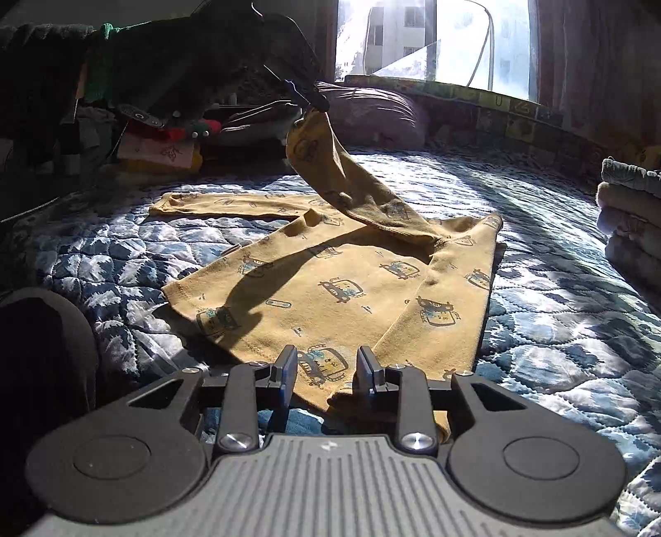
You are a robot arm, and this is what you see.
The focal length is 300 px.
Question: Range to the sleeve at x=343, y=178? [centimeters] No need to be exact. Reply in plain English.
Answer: Around 34 cm.

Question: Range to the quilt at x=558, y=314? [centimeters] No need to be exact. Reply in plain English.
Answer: Around 22 cm.

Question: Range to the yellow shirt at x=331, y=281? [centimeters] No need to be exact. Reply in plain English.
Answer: Around 25 cm.

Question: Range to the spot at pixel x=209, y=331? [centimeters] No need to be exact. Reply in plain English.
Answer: Around 20 cm.

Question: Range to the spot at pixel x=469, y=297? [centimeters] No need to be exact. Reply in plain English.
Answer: Around 24 cm.

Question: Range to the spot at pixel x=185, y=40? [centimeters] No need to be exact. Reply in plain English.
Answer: Around 17 cm.

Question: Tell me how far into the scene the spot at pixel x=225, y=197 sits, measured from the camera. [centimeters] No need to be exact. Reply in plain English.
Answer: About 44 cm from the camera.

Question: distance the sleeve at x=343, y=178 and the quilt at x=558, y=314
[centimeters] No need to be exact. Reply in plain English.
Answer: That's roughly 27 cm.

